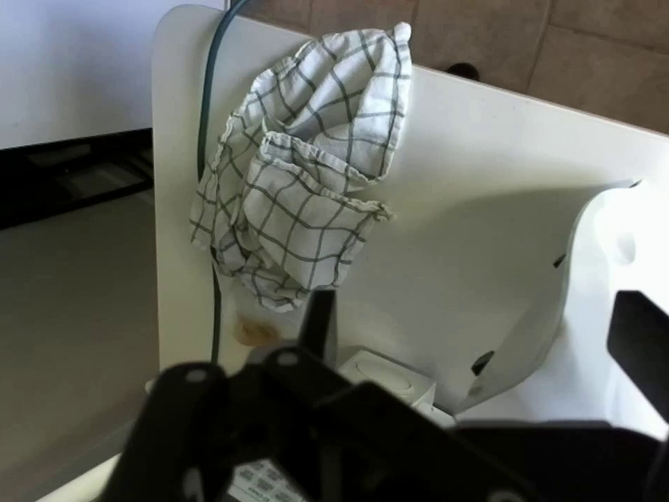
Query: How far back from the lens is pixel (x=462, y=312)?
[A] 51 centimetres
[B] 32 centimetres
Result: [A] 51 centimetres
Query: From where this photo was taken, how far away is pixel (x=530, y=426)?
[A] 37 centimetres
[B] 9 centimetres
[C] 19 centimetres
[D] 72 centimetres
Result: [B] 9 centimetres
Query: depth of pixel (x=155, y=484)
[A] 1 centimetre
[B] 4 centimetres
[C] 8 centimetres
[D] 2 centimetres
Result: [C] 8 centimetres
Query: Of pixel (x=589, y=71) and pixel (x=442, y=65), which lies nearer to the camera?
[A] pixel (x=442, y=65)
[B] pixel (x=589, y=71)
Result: [B] pixel (x=589, y=71)
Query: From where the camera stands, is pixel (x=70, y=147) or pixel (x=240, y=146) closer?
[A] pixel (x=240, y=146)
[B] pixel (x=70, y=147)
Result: [A] pixel (x=240, y=146)
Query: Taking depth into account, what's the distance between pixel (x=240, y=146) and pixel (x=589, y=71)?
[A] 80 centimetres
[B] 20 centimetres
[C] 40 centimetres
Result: [A] 80 centimetres
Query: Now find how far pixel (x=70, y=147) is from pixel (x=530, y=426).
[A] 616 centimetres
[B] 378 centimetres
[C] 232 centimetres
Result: [C] 232 centimetres
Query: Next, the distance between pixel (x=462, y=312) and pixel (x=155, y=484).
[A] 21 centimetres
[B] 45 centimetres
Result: [B] 45 centimetres
